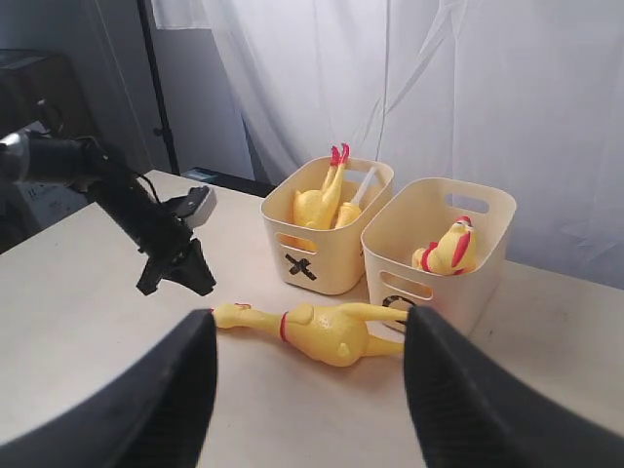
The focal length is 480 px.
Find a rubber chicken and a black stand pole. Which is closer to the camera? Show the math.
Rubber chicken: pixel (332, 335), depth ≈ 64.4 cm
Black stand pole: pixel (163, 132), depth ≈ 137.9 cm
Comparison: 64.4 < 137.9
Answer: rubber chicken
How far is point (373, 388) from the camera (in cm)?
65.9
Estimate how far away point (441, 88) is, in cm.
89.2
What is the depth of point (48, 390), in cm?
71.1
